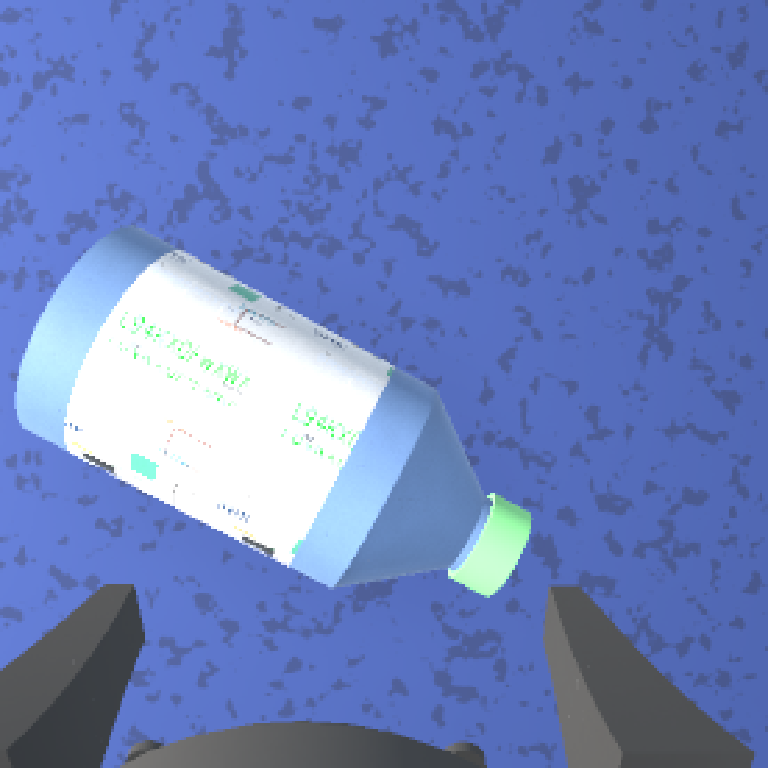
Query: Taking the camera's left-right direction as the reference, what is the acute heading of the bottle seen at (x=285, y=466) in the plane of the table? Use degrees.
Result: 28
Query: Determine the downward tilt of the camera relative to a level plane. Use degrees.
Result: 85
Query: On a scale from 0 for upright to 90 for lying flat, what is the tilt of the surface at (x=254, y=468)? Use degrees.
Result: 72
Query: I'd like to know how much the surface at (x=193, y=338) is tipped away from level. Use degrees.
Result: 21
